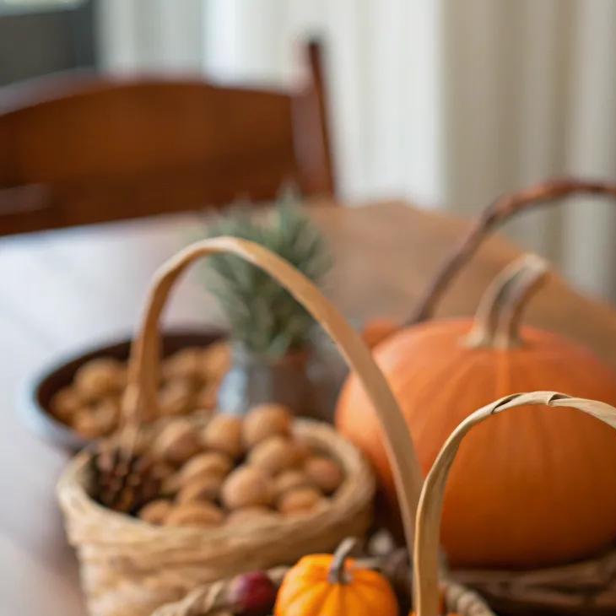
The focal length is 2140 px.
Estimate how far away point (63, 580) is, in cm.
124.3
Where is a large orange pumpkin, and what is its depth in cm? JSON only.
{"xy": [513, 449], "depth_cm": 118.7}
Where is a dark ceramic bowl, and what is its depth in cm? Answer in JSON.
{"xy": [72, 366], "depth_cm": 138.4}
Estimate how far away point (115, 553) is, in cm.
108.7
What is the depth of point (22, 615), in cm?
120.4
